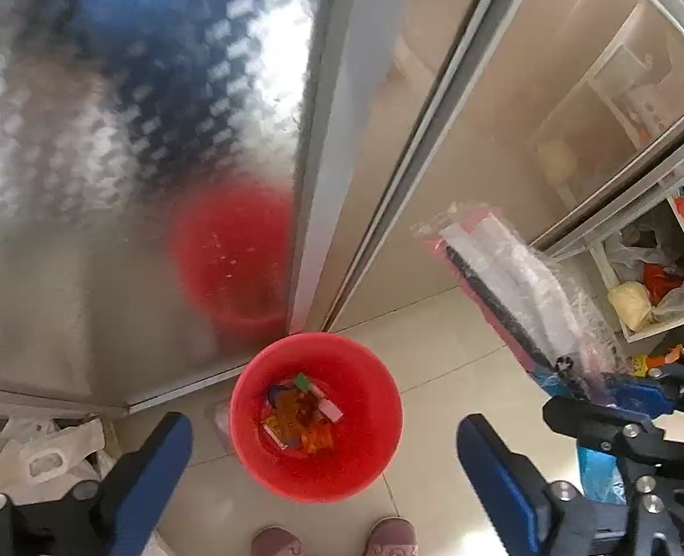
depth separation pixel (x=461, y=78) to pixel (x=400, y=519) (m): 0.390
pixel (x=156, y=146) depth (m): 0.115
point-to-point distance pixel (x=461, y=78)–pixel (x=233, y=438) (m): 0.399
